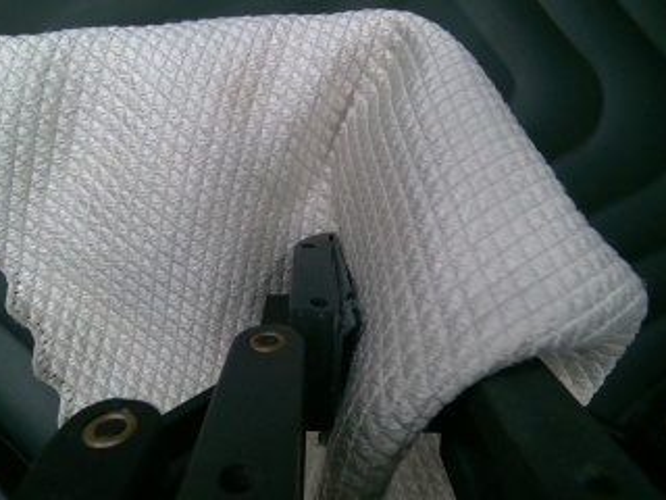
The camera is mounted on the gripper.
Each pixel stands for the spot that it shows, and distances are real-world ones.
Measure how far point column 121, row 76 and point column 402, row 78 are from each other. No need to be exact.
My estimate is 8 cm.
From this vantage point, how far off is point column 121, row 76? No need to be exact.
Close to 13 cm.
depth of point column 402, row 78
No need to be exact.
10 cm, roughly.
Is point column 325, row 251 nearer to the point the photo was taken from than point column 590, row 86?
yes
